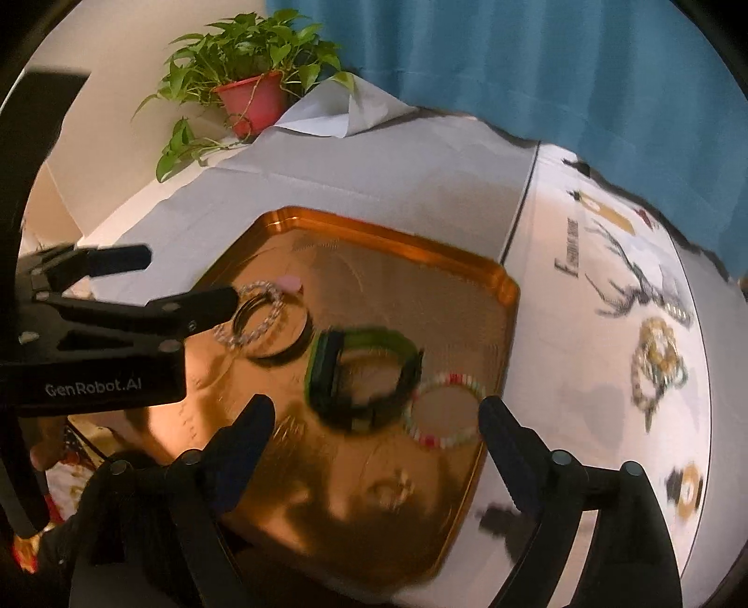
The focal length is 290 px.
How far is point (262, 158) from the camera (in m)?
0.412
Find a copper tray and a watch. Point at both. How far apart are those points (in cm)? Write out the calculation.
Copper tray: at (318, 503), depth: about 13.7 cm
Watch: at (333, 406), depth: about 14.6 cm
Offset in the image plane: about 6.0 cm
Depth offset = 14.6 - 13.7 = 0.9 cm
Total distance = sqrt(offset in the image plane^2 + depth offset^2) = sqrt(6.0^2 + 0.9^2) = 6.1 cm
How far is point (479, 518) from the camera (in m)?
0.127
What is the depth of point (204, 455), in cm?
6.8
